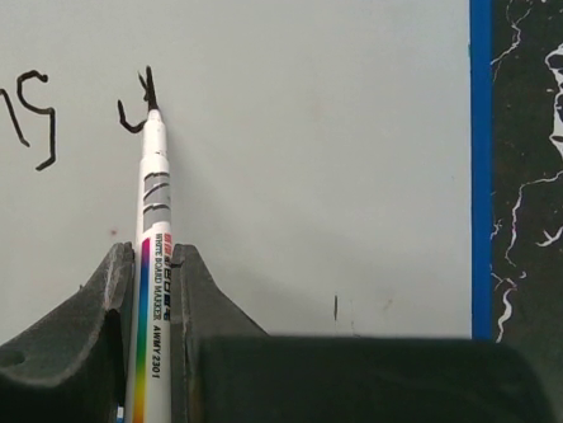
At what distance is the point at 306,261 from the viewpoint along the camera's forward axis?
21.4 cm

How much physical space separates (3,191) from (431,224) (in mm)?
171

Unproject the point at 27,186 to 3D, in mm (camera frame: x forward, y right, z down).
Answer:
(217, -106, -10)

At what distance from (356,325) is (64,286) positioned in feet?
0.410

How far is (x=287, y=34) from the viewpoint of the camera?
0.602ft

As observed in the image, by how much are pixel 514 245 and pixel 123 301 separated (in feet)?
0.828

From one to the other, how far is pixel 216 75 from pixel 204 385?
0.169m

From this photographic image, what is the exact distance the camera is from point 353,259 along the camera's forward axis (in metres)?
0.211

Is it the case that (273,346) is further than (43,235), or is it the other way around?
(43,235)

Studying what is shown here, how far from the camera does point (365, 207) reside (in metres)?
0.203

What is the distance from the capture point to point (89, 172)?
21.1cm

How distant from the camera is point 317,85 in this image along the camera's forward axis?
18.9 cm

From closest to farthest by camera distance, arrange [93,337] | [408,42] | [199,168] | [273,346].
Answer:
1. [273,346]
2. [93,337]
3. [408,42]
4. [199,168]

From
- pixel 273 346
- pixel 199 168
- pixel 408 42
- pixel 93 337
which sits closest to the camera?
pixel 273 346

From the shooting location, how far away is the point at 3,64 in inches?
7.82

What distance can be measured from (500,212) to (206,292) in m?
0.249

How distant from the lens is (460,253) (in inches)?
8.08

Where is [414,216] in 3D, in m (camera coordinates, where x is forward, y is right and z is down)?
(0.202, 0.045, 0.002)

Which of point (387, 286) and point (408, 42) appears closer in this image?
point (408, 42)

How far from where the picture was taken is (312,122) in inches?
7.62

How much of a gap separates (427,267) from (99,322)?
0.146 m

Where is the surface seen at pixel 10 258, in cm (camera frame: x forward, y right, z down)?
(23.1, -12.1, 2.1)
